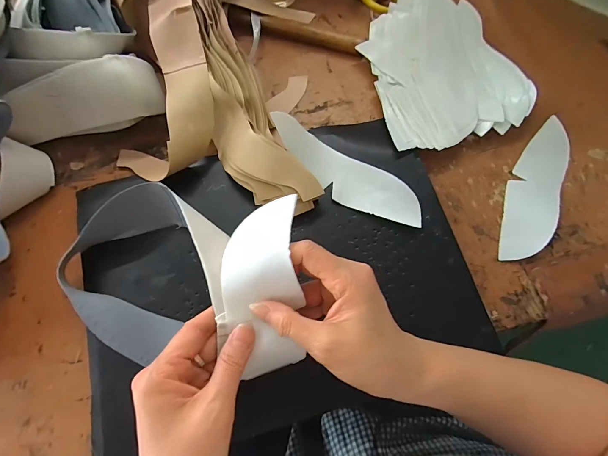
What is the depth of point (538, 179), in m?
0.411
